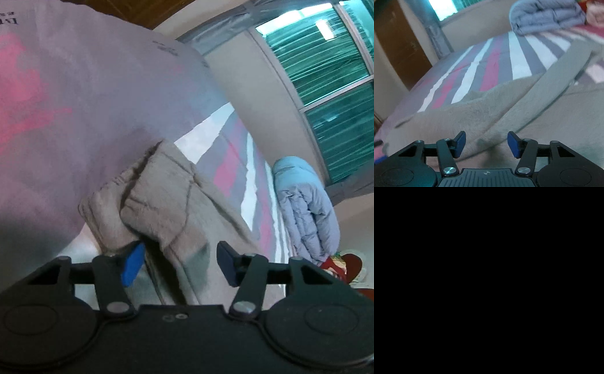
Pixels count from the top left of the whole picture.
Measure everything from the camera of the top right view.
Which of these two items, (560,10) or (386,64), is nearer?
(560,10)

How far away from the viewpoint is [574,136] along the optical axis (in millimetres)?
133

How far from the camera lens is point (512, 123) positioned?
17.5 centimetres

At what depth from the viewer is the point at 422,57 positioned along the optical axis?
1.60 meters

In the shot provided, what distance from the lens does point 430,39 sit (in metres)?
1.48

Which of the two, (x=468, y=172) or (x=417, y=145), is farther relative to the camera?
(x=417, y=145)

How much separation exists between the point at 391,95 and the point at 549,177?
2252 mm

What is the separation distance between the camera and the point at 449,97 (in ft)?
1.25

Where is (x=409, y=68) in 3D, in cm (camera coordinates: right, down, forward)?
(-127.0, -41.9, 168.9)

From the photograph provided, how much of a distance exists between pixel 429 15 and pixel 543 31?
4.415 feet

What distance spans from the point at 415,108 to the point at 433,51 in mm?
1396

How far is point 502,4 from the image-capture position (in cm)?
123.6

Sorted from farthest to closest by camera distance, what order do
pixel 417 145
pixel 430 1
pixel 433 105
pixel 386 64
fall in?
1. pixel 386 64
2. pixel 430 1
3. pixel 433 105
4. pixel 417 145

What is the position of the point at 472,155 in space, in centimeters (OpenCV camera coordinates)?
(-2.3, 8.6, 15.8)

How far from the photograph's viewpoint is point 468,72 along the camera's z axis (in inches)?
19.27

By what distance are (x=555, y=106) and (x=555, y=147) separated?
13.4 cm

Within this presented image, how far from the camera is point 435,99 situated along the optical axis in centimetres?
41.8
